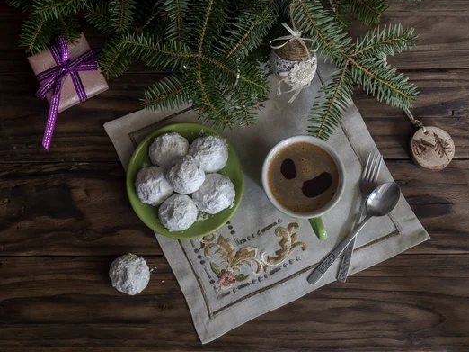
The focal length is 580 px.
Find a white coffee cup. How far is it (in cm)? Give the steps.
Position in the image: (315, 213)
Edge pixels: (290, 137), (325, 238)
Apparent span = √((325 - 290)² + (238 - 137)²) = 107 px
Real span ≈ 11.4 cm
Depth = focal length × real span / apparent span = 580 × 11.4 / 107 = 61.8 cm
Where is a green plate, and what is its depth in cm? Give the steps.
Position in the image: (152, 211)
Edge pixels: (129, 163), (238, 204)
Apparent span = √((238 - 129)² + (204 - 163)²) = 116 px
Real span ≈ 12.6 cm
Depth = focal length × real span / apparent span = 580 × 12.6 / 116 = 63.0 cm
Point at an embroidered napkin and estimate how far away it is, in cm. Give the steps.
Position in the image: (261, 230)
Edge pixels: (159, 240), (402, 197)
Apparent span = √((402 - 159)² + (240 - 197)²) = 247 px
Real span ≈ 27.5 cm
Depth = focal length × real span / apparent span = 580 × 27.5 / 247 = 64.6 cm
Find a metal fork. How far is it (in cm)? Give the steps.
Position in the image: (363, 195)
Edge pixels: (340, 281), (376, 152)
Apparent span = √((376 - 340)² + (281 - 152)²) = 134 px
Real span ≈ 14.9 cm
Depth = focal length × real span / apparent span = 580 × 14.9 / 134 = 64.5 cm
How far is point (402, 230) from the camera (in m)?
0.65
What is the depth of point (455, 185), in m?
0.66
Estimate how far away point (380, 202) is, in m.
0.65
